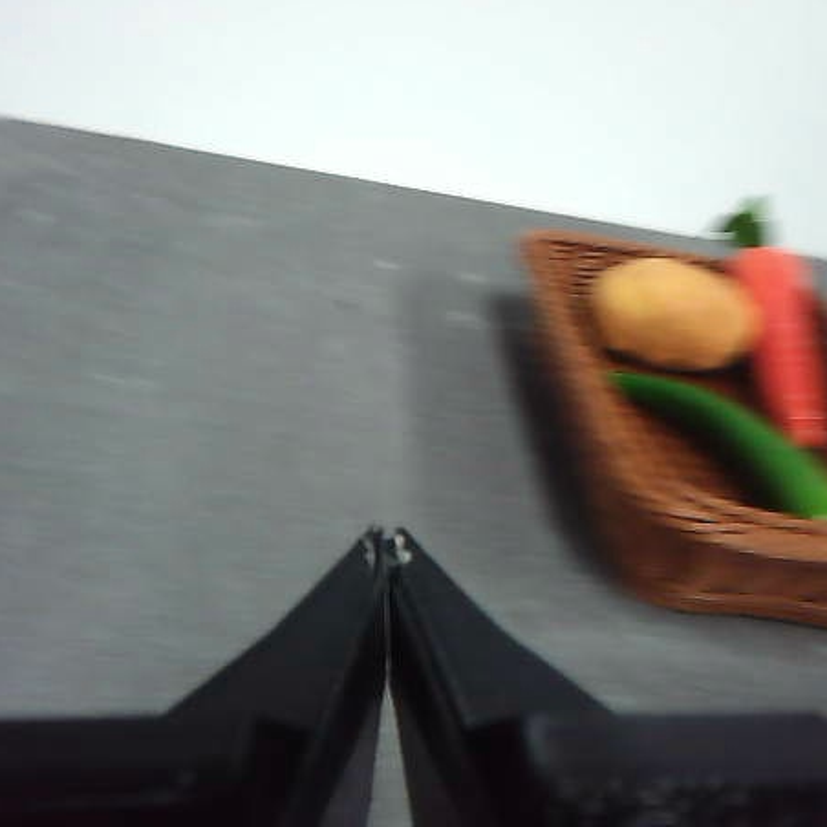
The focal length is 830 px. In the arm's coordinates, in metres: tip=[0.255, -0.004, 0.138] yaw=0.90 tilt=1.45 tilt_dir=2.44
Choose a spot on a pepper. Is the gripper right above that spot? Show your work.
Pepper: at (740, 445)
Spot straight below the gripper: below the picture
Gap right in the picture ≈ 0.184 m
Gap up in the picture ≈ 0.225 m
Picture right, in the arm's axes = (cos(yaw), sin(yaw)) = (cos(0.90), sin(0.90)) = (0.622, 0.783)
Picture up, in the arm's axes = (-sin(yaw), cos(yaw)) = (-0.783, 0.622)
Move = gap right * picture right + gap up * picture up = 0.184 * (0.622, 0.783) + 0.225 * (-0.783, 0.622) = (-0.062, 0.284) m
New position = tip + move = (0.255, -0.004) + (-0.062, 0.284) = (0.193, 0.280) m
Distance to move = sqrt((-0.062)^2 + 0.284^2) = 0.291 m
Lined up (within 0.02 m)? 0.291 >= 0.02, so no
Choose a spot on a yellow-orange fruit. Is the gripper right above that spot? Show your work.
Yellow-orange fruit: at (676, 311)
Spot straight below the gripper: below the picture
Gap right in the picture ≈ 0.176 m
Gap up in the picture ≈ 0.324 m
Picture right, in the arm's axes = (cos(yaw), sin(yaw)) = (cos(0.90), sin(0.90)) = (0.622, 0.783)
Picture up, in the arm's axes = (-sin(yaw), cos(yaw)) = (-0.783, 0.622)
Move = gap right * picture right + gap up * picture up = 0.176 * (0.622, 0.783) + 0.324 * (-0.783, 0.622) = (-0.144, 0.339) m
New position = tip + move = (0.255, -0.004) + (-0.144, 0.339) = (0.111, 0.335) m
Distance to move = sqrt((-0.144)^2 + 0.339^2) = 0.368 m
Lined up (within 0.02 m)? 0.368 >= 0.02, so no
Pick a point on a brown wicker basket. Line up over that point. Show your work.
Brown wicker basket: at (648, 480)
Spot straight below the gripper: below the picture
Gap right in the picture ≈ 0.105 m
Gap up in the picture ≈ 0.137 m
Picture right, in the arm's axes = (cos(yaw), sin(yaw)) = (cos(0.90), sin(0.90)) = (0.622, 0.783)
Picture up, in the arm's axes = (-sin(yaw), cos(yaw)) = (-0.783, 0.622)
Move = gap right * picture right + gap up * picture up = 0.105 * (0.622, 0.783) + 0.137 * (-0.783, 0.622) = (-0.042, 0.167) m
New position = tip + move = (0.255, -0.004) + (-0.042, 0.167) = (0.213, 0.163) m
Distance to move = sqrt((-0.042)^2 + 0.167^2) = 0.172 m
Lined up already (within 0.02 m)? 0.172 >= 0.02, so no
